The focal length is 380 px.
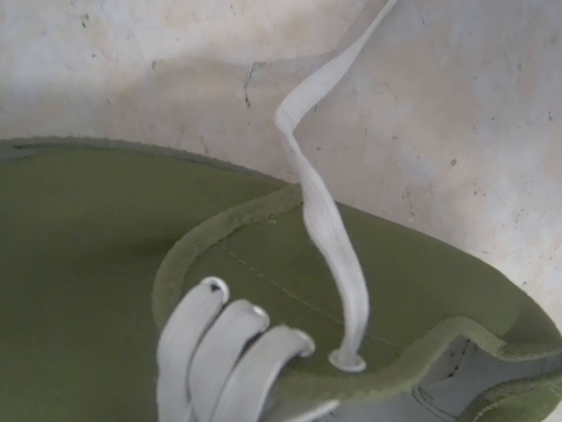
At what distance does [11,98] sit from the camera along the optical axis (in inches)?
4.81

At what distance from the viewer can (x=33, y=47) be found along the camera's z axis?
4.80 inches

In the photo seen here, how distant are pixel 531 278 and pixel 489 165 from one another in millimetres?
69

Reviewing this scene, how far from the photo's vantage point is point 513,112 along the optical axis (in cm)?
19.2

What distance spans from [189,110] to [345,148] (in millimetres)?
67

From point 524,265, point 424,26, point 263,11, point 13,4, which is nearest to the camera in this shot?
point 13,4

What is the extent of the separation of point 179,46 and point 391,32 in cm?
8.8

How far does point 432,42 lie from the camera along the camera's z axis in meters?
0.171

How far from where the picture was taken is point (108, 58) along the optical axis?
130mm

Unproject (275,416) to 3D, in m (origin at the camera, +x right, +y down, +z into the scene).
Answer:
(-0.001, 0.037, 0.074)

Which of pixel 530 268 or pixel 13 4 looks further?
pixel 530 268

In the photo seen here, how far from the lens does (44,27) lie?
12.2 centimetres

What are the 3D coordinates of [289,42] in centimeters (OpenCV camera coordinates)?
(0.3, -6.1, 15.0)

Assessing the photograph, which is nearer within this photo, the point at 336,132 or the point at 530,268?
the point at 336,132

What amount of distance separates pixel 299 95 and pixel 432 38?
0.218 feet

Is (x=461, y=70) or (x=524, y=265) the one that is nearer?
(x=461, y=70)

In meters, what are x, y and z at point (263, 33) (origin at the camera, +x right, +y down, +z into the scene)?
(-0.007, -0.063, 0.146)

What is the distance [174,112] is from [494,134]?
0.492ft

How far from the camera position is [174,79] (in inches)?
5.44

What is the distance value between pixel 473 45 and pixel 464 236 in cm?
8.3

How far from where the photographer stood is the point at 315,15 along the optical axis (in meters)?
0.152

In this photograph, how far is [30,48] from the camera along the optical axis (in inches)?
4.80

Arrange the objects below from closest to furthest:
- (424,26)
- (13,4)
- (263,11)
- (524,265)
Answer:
(13,4) → (263,11) → (424,26) → (524,265)
